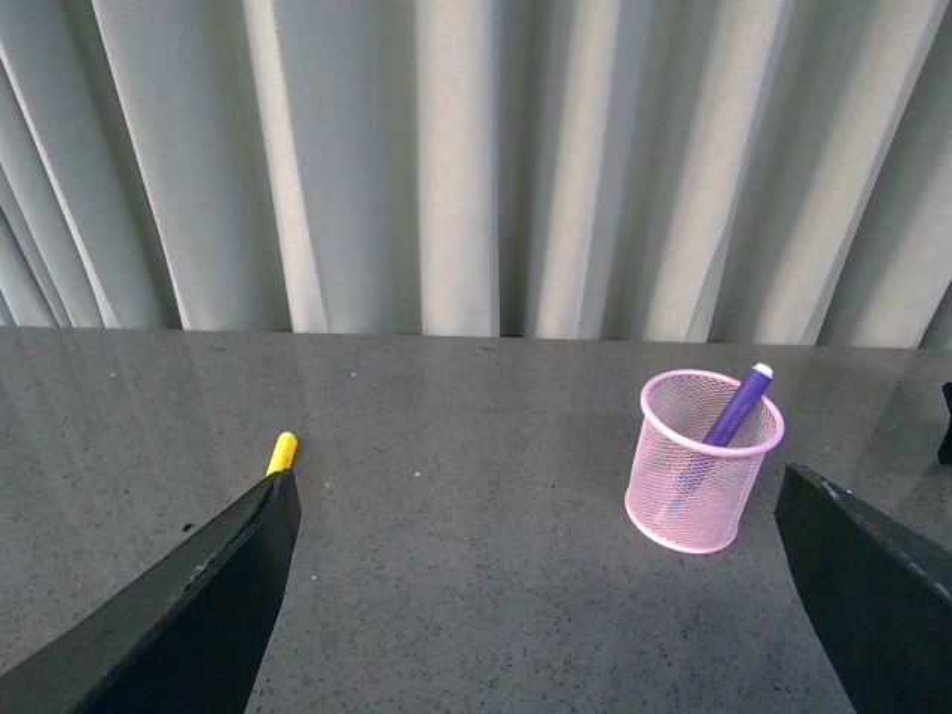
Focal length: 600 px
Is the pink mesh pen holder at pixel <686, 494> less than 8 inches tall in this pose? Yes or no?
yes
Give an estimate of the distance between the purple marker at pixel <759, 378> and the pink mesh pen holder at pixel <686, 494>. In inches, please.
approximately 3.5 inches
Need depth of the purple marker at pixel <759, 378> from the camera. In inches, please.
approximately 15.2 inches
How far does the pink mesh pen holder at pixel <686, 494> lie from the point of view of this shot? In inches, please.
approximately 15.0 inches
